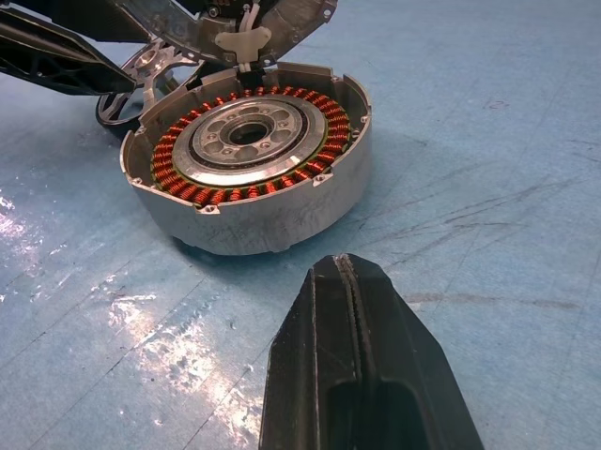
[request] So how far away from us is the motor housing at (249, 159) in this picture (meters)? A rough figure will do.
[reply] 0.14 meters
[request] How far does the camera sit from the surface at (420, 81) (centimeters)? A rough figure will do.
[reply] 21 centimeters
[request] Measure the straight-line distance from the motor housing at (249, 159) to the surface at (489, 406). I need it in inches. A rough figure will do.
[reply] 4 inches
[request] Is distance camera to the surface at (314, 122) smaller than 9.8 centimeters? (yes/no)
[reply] no
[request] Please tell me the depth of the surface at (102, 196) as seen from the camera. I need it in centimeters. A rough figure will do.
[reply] 18 centimeters
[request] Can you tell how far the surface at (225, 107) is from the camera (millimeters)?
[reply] 166 millimeters
